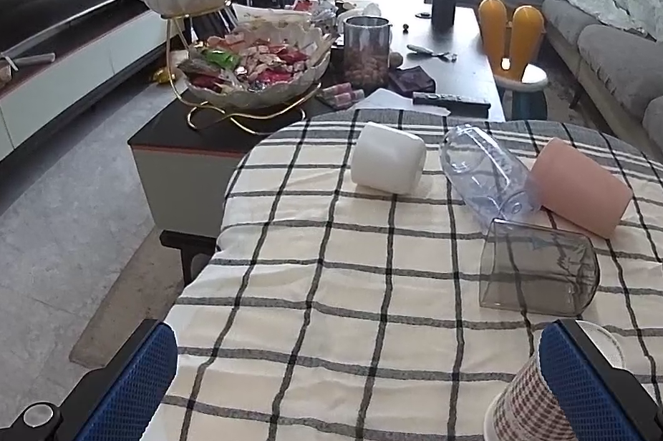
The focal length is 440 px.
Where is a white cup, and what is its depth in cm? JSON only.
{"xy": [389, 158], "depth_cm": 44.1}
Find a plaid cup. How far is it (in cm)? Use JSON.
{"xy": [532, 417], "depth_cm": 21.4}
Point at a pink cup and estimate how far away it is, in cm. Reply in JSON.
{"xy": [578, 189], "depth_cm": 40.6}
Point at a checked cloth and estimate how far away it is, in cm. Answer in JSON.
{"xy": [335, 299], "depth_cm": 35.7}
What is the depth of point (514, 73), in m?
1.403
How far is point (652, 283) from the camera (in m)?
0.364
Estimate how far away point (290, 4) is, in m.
3.171
